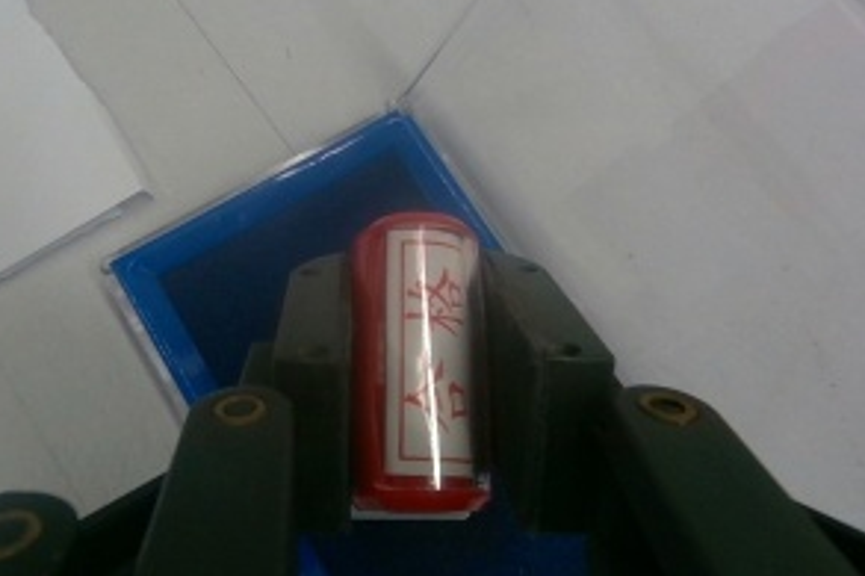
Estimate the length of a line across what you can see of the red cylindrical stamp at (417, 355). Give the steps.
Real size ≈ 4.2 cm
Opposite edges: (414, 213), (422, 511)
Size in pixels = √((422 − 414)² + (511 − 213)²) = 298 px
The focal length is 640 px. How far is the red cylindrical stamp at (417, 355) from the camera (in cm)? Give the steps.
Depth = focal length × real size / size in pixels = 640 × 4.2 / 298 = 9.0 cm
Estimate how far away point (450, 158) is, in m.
0.180
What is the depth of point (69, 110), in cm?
17.2
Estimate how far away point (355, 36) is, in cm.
18.9
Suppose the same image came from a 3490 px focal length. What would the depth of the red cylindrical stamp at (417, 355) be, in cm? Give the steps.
Depth = focal length × real size / size in pixels = 3490 × 4.2 / 298 = 49.2 cm
